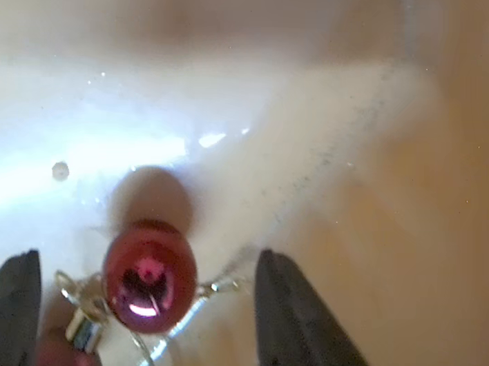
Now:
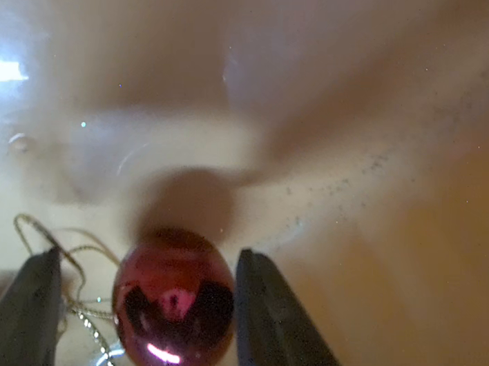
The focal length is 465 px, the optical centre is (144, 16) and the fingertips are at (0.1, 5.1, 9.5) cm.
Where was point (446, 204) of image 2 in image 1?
[381, 183]
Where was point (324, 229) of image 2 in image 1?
[298, 221]
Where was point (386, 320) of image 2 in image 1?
[345, 281]
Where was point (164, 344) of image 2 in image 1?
[142, 305]
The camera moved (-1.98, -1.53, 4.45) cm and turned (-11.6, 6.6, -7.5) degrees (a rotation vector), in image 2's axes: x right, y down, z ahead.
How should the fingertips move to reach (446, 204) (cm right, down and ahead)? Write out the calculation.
Same point in image 1: (381, 183)
Lens distortion: small
Without the rotation = (381, 183) rotated by (11.6, -6.6, 7.5) degrees = (291, 101)
Disparity in x = 291 - 446 = -155 px
Pixels from centre = 291 - 144 = 147 px
Depth = (focal length * move right - pixels from centre * move ahead) / disparity = (465 * (-1.98) - 147 * 4.45) / (-155) = (-920.7 - 654.15) / (-155) = -1574.85 / (-155) = 10.2 cm
Right of the camera: about 6.6 cm
Down from the camera: about 3.9 cm
Offset = (right, down, depth) - fingertips = (6.6, 3.9, 10.2) - (0.1, 5.1, 9.5) = (6.5, -1.2, 0.7) cm
Between the fingers? no
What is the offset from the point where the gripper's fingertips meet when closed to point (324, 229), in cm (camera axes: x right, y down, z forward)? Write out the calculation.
Same point in image 1: (298, 221)
Lens distortion: small
Without the rotation = (298, 221) rotated by (11.6, -6.6, 7.5) degrees = (213, 126)
Disparity in x = 213 - 324 = -111 px
Pixels from centre = 213 - 144 = 69 px
Depth = (focal length * move right - pixels from centre * move ahead) / disparity = (465 * (-1.98) - 69 * 4.45) / (-111) = (-920.7 - 307.05) / (-111) = -1227.75 / (-111) = 11.1 cm
Right of the camera: about 4.3 cm
Down from the camera: about 4.8 cm
Offset = (right, down, depth) - fingertips = (4.3, 4.8, 11.1) - (0.1, 5.1, 9.5) = (4.2, -0.3, 1.6) cm
Between the fingers? no
